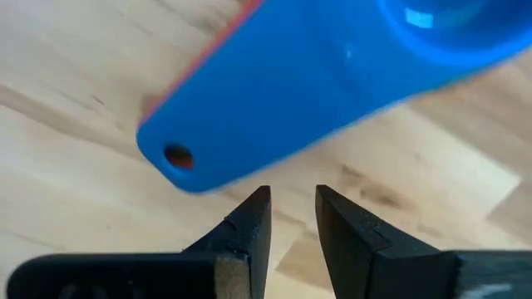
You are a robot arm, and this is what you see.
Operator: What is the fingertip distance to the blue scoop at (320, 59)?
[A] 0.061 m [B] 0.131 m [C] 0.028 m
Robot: [A] 0.061 m
